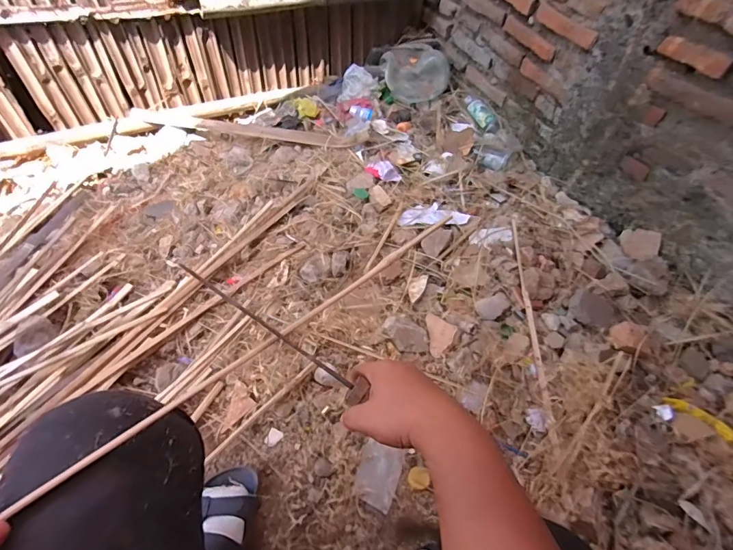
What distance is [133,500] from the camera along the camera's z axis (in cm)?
36.8

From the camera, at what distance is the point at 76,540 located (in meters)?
0.34

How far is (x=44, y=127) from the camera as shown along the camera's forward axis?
1203 millimetres

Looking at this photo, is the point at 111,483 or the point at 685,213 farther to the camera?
the point at 685,213

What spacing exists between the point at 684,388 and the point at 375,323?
0.66m

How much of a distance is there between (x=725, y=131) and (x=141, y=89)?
4.917ft

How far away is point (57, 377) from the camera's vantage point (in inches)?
33.80

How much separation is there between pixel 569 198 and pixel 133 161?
1.27 metres

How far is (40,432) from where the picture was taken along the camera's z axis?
15.29 inches

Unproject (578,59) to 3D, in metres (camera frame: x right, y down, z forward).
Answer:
(0.540, -0.549, 1.070)

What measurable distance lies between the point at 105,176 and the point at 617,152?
4.526 ft

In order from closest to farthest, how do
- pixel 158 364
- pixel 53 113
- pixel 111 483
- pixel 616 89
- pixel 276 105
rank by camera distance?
pixel 111 483 < pixel 158 364 < pixel 616 89 < pixel 53 113 < pixel 276 105

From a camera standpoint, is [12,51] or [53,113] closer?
[12,51]

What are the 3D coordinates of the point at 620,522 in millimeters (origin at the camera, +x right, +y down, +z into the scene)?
(418, 407, 692)

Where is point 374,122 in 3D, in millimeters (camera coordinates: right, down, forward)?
(26, -500, 1376)

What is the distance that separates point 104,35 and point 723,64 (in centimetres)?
147.0

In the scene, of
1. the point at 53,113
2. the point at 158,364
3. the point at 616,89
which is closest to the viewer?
the point at 158,364

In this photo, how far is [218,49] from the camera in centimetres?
129.1

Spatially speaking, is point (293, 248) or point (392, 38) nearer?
point (293, 248)

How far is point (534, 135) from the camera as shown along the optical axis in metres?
1.28

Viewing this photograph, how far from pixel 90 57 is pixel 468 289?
119.3cm

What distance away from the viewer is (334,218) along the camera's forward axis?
112.3cm

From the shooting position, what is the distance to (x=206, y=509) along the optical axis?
2.255 feet
